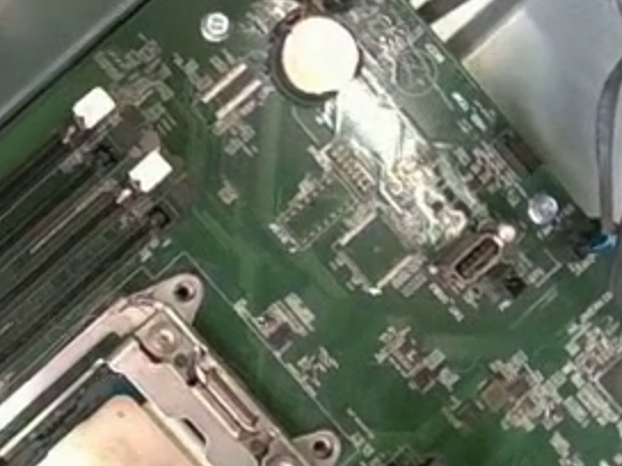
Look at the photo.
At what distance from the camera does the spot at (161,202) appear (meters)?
The spot at (161,202) lies at roughly 0.231 meters from the camera.
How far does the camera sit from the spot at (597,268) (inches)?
Looking through the camera, the spot at (597,268) is about 10.4 inches away.
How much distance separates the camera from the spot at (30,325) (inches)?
Measured from the camera, the spot at (30,325) is 8.8 inches away.
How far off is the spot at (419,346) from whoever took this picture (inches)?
In camera coordinates, the spot at (419,346) has a depth of 9.9 inches.
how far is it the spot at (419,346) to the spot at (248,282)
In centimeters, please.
Straight-line distance, the spot at (419,346) to the spot at (248,282): 5.0 centimeters.
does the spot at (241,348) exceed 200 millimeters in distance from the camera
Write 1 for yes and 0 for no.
1
